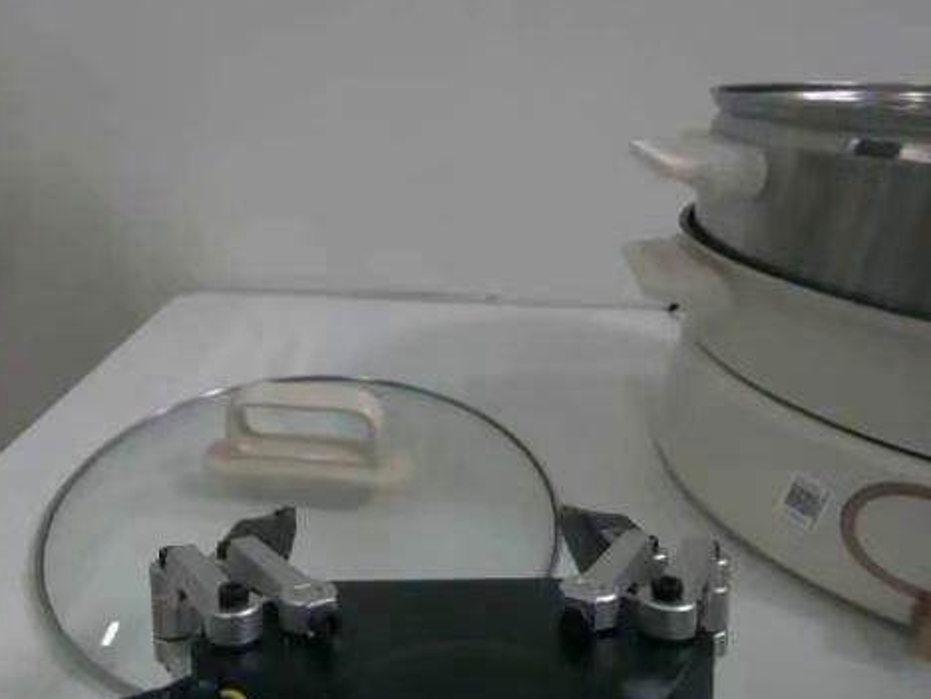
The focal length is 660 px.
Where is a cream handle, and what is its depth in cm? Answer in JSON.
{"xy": [715, 164], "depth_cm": 29.6}
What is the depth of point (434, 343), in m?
0.576
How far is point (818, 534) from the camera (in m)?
0.295
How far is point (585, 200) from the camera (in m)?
0.613
